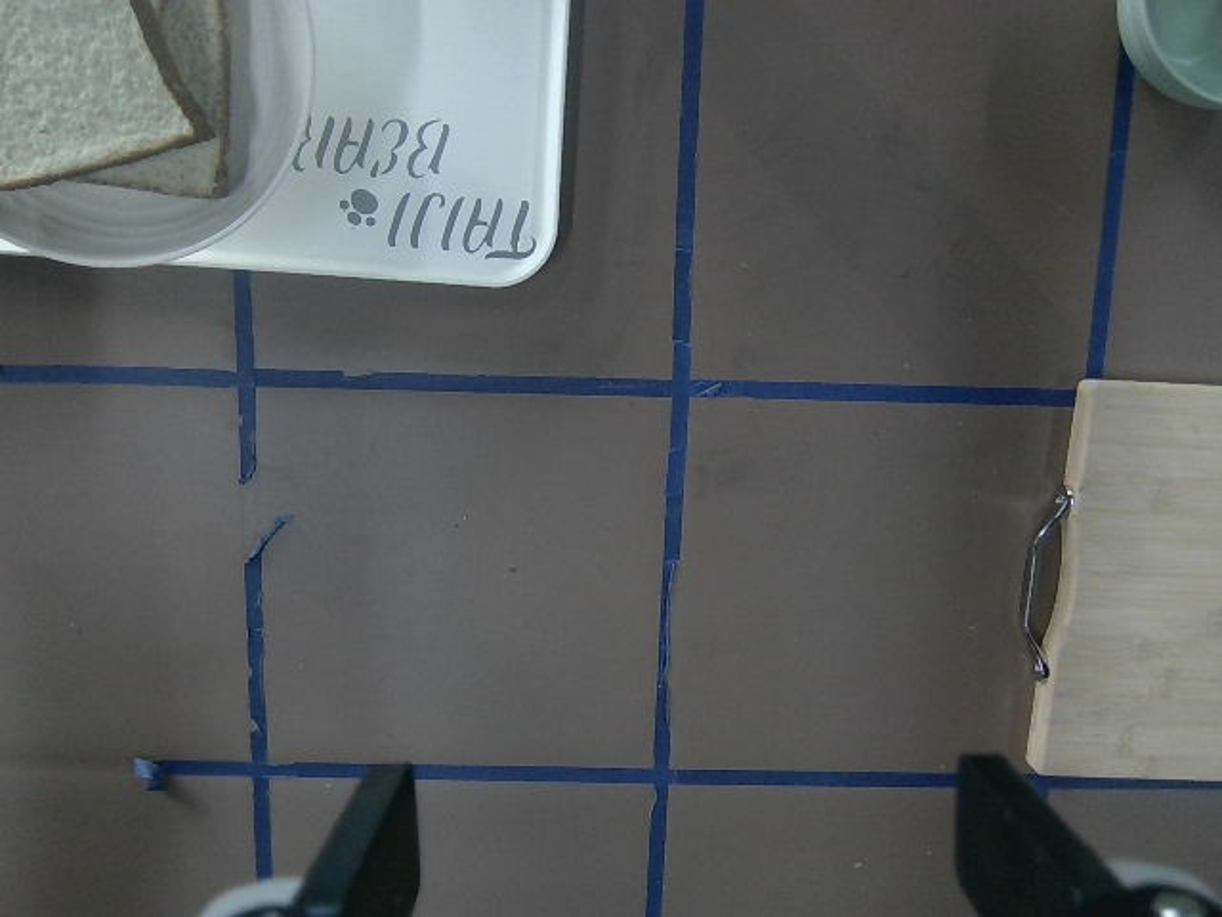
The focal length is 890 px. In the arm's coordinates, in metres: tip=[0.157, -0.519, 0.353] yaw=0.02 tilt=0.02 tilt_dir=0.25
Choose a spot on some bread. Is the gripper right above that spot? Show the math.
Bread: at (96, 96)
Going straight down, the gripper lands at: (626, 494)
Offset right in the picture: about -0.228 m
Offset up in the picture: about 0.195 m
Picture right, in the arm's axes = (cos(yaw), sin(yaw)) = (cos(0.02), sin(0.02)) = (1.000, 0.020)
Picture up, in the arm's axes = (-sin(yaw), cos(yaw)) = (-0.020, 1.000)
Move = offset right * picture right + offset up * picture up = -0.228 * (1.000, 0.020) + 0.195 * (-0.020, 1.000) = (-0.232, 0.190) m
Target = tip + move = (0.157, -0.519) + (-0.232, 0.190) = (-0.075, -0.329) m
Distance to move = sqrt((-0.232)^2 + 0.190^2) = 0.300 m
Lined up (within 0.02 m)? 0.300 >= 0.02, so no
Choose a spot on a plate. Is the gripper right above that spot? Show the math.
Plate: at (65, 220)
Going straight down, the gripper lands at: (626, 494)
Offset right in the picture: about -0.273 m
Offset up in the picture: about 0.150 m
Picture right, in the arm's axes = (cos(yaw), sin(yaw)) = (cos(0.02), sin(0.02)) = (1.000, 0.020)
Picture up, in the arm's axes = (-sin(yaw), cos(yaw)) = (-0.020, 1.000)
Move = offset right * picture right + offset up * picture up = -0.273 * (1.000, 0.020) + 0.150 * (-0.020, 1.000) = (-0.276, 0.145) m
Target = tip + move = (0.157, -0.519) + (-0.276, 0.145) = (-0.119, -0.374) m
Distance to move = sqrt((-0.276)^2 + 0.145^2) = 0.312 m
Lined up (within 0.02 m)? 0.312 >= 0.02, so no
